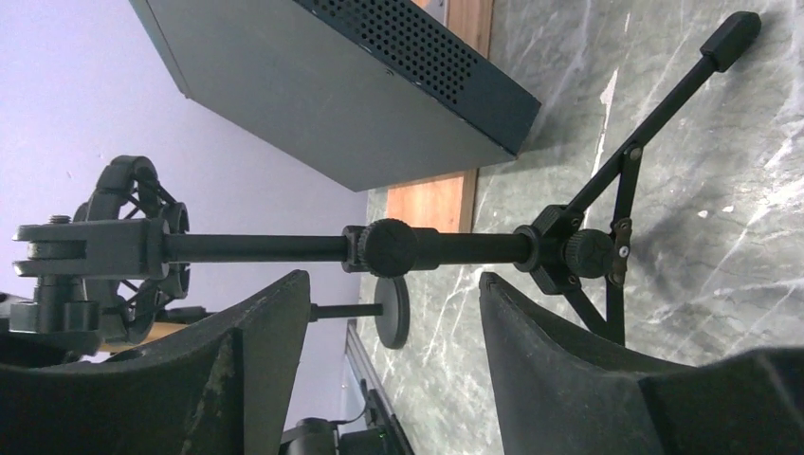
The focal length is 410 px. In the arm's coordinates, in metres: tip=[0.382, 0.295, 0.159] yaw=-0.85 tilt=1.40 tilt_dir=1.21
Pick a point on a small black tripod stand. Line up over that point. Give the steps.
Small black tripod stand: at (90, 253)
Spot straight below the gripper: (585, 281)
Error right in the picture ≈ -0.021 m
Error up in the picture ≈ 0.006 m
Picture right, in the arm's axes = (cos(yaw), sin(yaw)) = (cos(-0.85), sin(-0.85)) = (0.660, -0.751)
Picture up, in the arm's axes = (-sin(yaw), cos(yaw)) = (0.751, 0.660)
Move = error right × picture right + error up × picture up = -0.021 × (0.660, -0.751) + 0.006 × (0.751, 0.660) = (-0.009, 0.020) m
Target = tip + move = (0.382, 0.295) + (-0.009, 0.020) = (0.373, 0.315) m
Distance to move = √((-0.009)² + 0.020²) = 0.022 m
Lined up already (within 0.02 m)? 0.022 ≥ 0.02, so no
